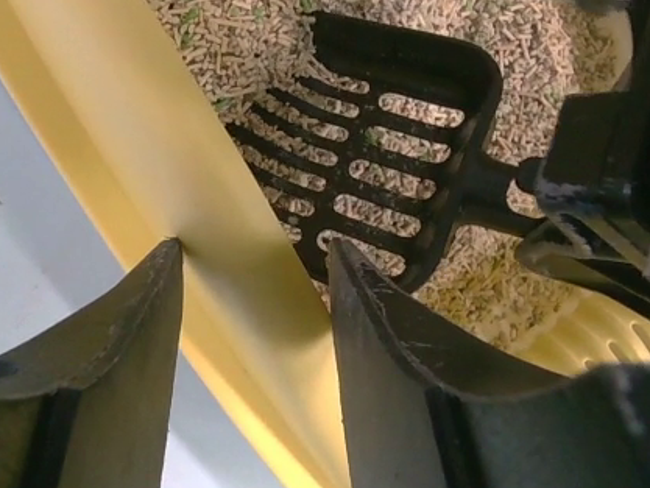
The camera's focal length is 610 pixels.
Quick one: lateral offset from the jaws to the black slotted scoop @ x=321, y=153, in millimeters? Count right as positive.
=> +26
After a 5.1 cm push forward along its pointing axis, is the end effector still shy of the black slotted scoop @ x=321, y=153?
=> yes
